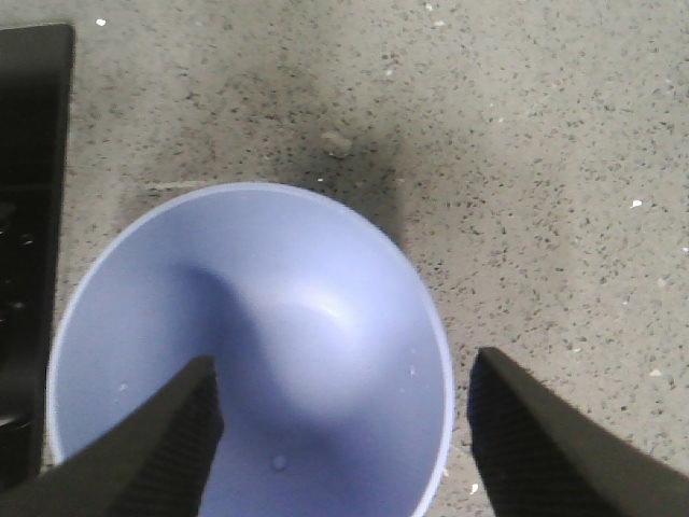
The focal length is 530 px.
Q1. Determine how far the end effector tips are from the lighter blue bowl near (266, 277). I need it in centimeters.
A1. It's 14.3 cm.

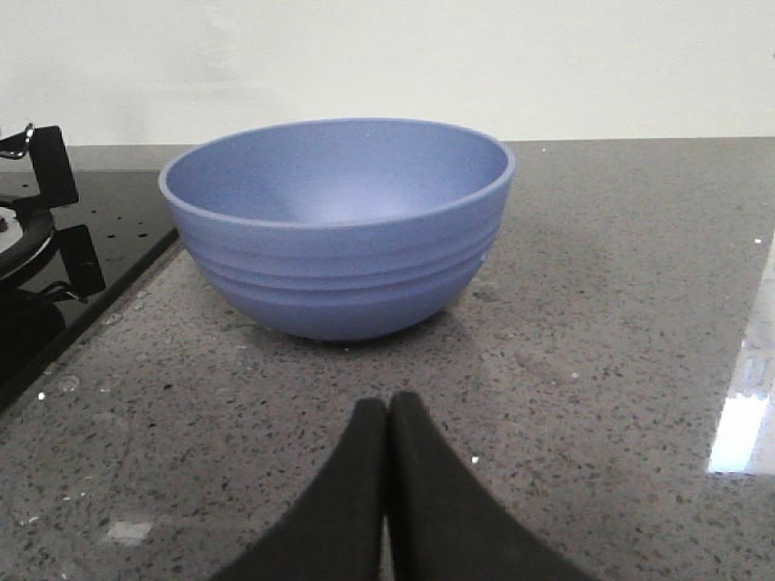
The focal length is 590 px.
Q2. Determine how far the end effector tips are from the lighter blue bowl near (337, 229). I need it in centimeters.
A2. It's 8.9 cm.

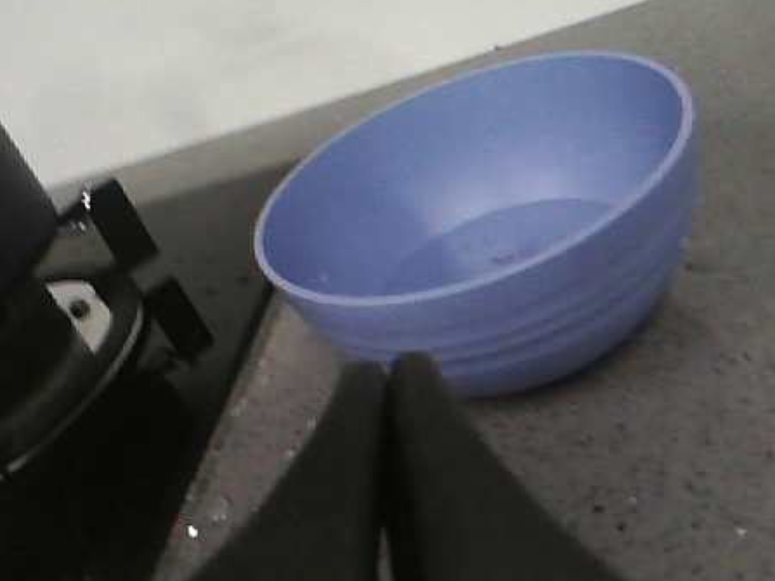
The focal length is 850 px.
Q3. Determine how far the end effector tips are from the lighter blue bowl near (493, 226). I need it in centimeters.
A3. It's 23.4 cm.

